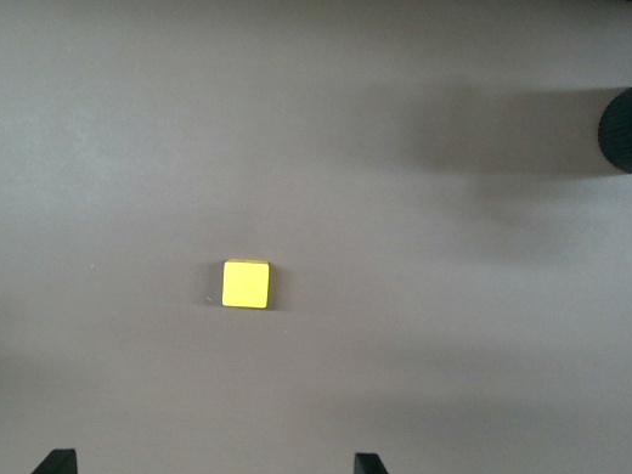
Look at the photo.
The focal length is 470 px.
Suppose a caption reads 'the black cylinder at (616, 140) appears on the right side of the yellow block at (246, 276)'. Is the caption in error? no
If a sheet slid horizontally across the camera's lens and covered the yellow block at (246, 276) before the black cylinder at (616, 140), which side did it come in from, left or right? left
